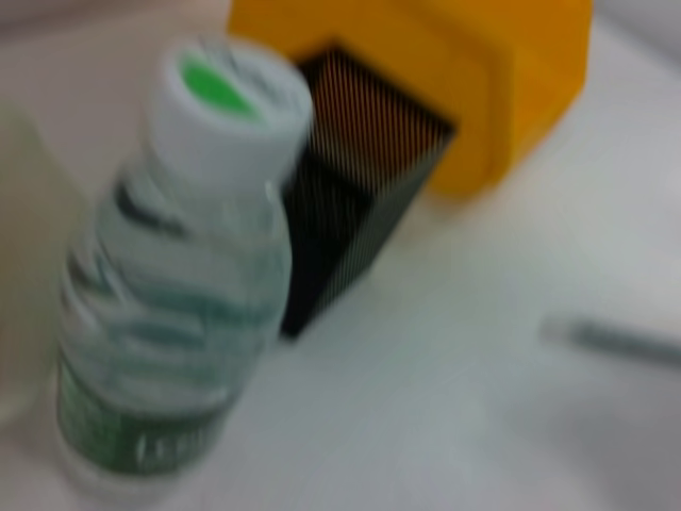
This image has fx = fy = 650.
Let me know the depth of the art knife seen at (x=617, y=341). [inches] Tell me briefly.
Roughly 16.8 inches.

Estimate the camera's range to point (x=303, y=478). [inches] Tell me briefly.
About 11.1 inches.

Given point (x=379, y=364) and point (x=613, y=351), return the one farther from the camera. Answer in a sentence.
Point (x=613, y=351) is further.

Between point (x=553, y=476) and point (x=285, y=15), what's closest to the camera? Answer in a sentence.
That would be point (x=553, y=476).

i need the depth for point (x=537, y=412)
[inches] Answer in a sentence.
It's about 14.0 inches away.

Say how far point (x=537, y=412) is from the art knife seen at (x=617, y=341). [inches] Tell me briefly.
Best guess: 4.2 inches.

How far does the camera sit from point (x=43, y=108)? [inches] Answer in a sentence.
Point (x=43, y=108) sits about 15.5 inches away.

